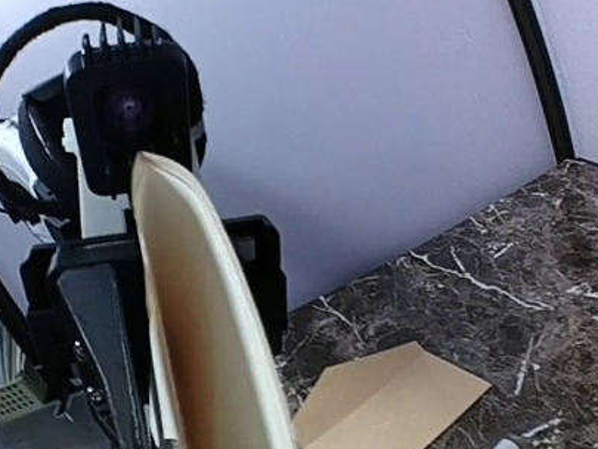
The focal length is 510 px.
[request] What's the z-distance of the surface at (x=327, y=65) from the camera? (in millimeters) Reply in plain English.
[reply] I'd say 741 mm.
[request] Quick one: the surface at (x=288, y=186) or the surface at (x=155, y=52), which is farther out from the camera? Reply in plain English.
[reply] The farther one is the surface at (x=288, y=186).
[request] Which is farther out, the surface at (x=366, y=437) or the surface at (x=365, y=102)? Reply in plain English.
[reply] The surface at (x=365, y=102), I'd say.
